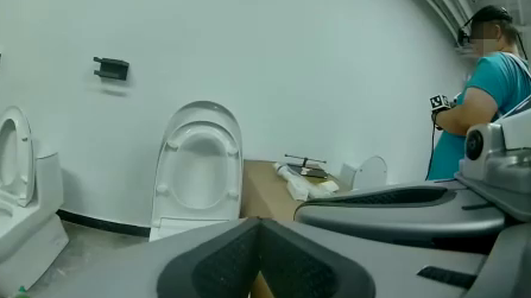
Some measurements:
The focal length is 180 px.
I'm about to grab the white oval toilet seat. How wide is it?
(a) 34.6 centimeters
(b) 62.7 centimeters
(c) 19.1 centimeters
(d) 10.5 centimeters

(a)

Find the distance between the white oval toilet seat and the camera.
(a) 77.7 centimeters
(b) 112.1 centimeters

(a)

